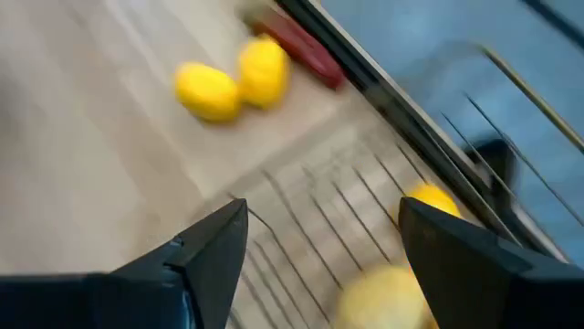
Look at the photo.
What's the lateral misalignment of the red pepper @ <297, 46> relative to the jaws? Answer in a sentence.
The off-center distance of the red pepper @ <297, 46> from the gripper centerline is 0.5 cm to the left.
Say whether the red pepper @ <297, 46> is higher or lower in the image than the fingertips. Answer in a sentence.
In the image, the red pepper @ <297, 46> appears higher than the fingertips.
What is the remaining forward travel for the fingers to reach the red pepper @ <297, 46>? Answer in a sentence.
The forward offset of the red pepper @ <297, 46> from the gripper's fingertips along the gripper's pointing direction is 22.4 cm.
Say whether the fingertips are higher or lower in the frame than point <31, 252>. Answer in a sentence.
The fingertips are higher in the frame.
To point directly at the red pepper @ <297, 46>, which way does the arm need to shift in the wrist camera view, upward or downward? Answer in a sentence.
To face the red pepper @ <297, 46> head-on, the arm should shift in its camera frame up.
